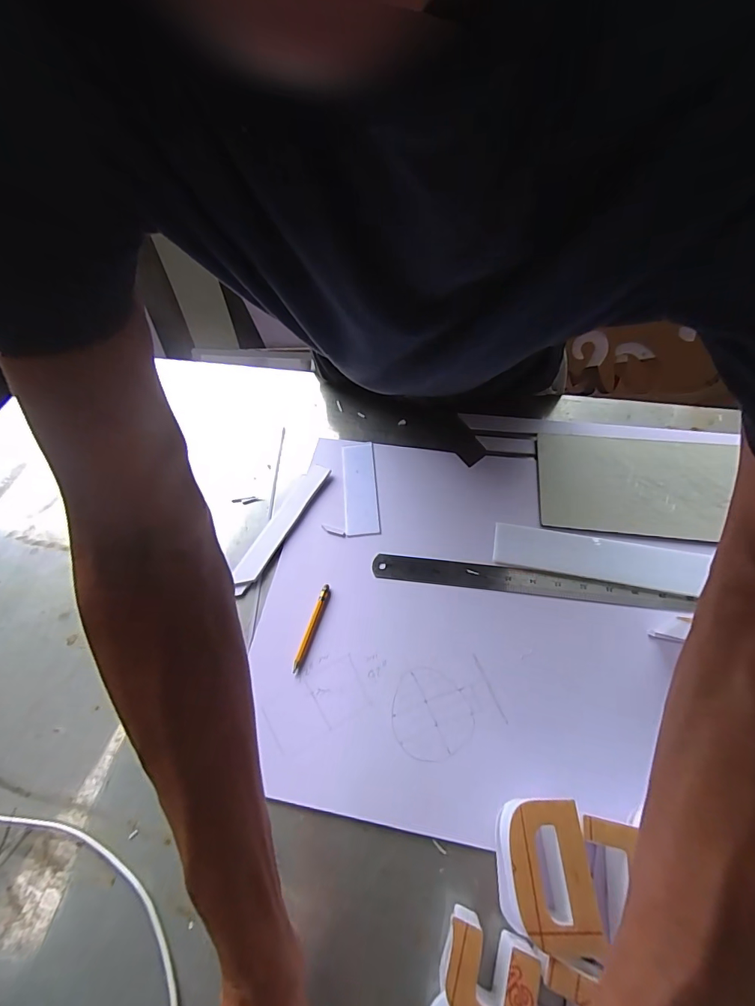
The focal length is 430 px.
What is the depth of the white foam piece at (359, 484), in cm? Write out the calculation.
Opposite edges: (355, 444), (362, 536)
Physical span parallel to the image plane ≈ 11.6 cm
Span in pixels = sqrt((362 - 355)^2 + (536 - 444)^2) = 92 px
Depth = focal length * physical span / span in pixels = 430 * 11.6 / 92 = 54.2 cm
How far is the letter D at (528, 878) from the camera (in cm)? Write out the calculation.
Opposite edges: (526, 799), (561, 957)
Physical span parallel to the image plane ≈ 11.8 cm
Span in pixels = sqrt((561 - 526)^2 + (957 - 799)^2) = 162 px
Depth = focal length * physical span / span in pixels = 430 * 11.8 / 162 = 31.3 cm
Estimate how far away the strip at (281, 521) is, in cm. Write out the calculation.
Opposite edges: (322, 466), (236, 589)
Physical span parallel to the image plane ≈ 18.0 cm
Span in pixels = sqrt((322 - 236)^2 + (589 - 466)^2) = 150 px
Depth = focal length * physical span / span in pixels = 430 * 18.0 / 150 = 51.6 cm
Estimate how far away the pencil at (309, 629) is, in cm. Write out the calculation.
Opposite edges: (328, 585), (293, 674)
Physical span parallel to the image plane ≈ 9.8 cm
Span in pixels = sqrt((328 - 293)^2 + (674 - 585)^2) = 96 px
Depth = focal length * physical span / span in pixels = 430 * 9.8 / 96 = 43.9 cm
